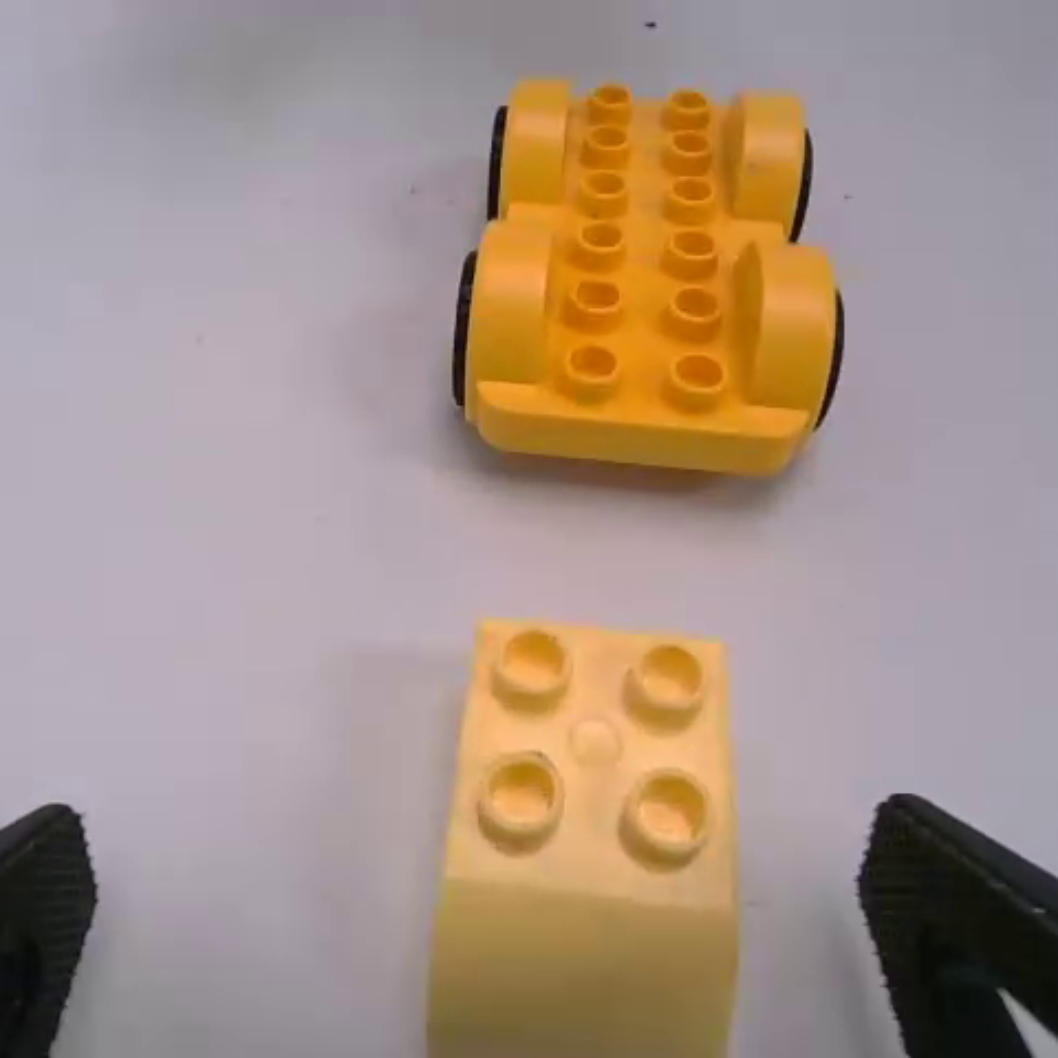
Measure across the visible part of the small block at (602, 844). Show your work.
Real span ≈ 3.2 cm
Opposite edges: (445, 837), (736, 850)
Apparent span = √((736 - 445)² + (850 - 837)²) = 291 px
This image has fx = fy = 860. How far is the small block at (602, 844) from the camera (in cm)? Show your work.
Depth = focal length · real span / apparent span = 860 · 3.2 / 291 = 9.5 cm
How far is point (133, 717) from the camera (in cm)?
12.5
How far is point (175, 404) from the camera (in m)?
0.161
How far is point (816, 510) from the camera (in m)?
0.147
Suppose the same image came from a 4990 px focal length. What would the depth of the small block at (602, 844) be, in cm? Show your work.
Depth = focal length · real span / apparent span = 4990 · 3.2 / 291 = 54.9 cm
